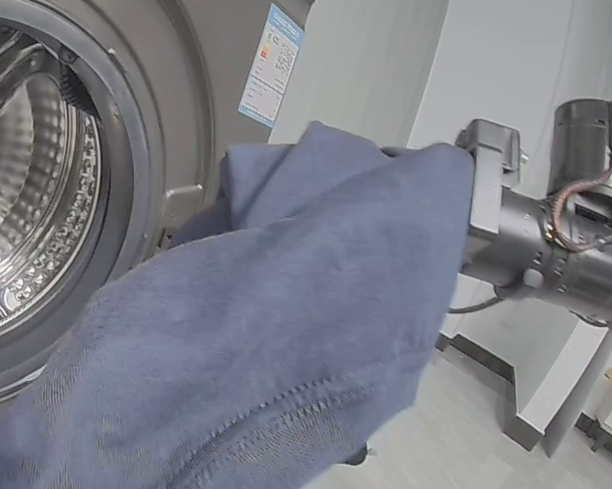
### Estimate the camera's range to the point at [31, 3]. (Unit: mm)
Relative to the camera, the point at [31, 3] sits at a depth of 198mm.

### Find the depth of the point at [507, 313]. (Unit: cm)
The distance from the camera to the point at [507, 313] is 252.9cm.

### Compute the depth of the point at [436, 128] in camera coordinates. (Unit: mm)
The point at [436, 128] appears at a camera distance of 2512mm.

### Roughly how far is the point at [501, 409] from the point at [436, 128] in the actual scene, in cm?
The direct distance between the point at [501, 409] and the point at [436, 128] works out to 151.7cm.

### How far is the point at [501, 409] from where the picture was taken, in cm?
From where the picture was taken, the point at [501, 409] is about 200.2cm away.

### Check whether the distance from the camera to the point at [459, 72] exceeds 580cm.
no

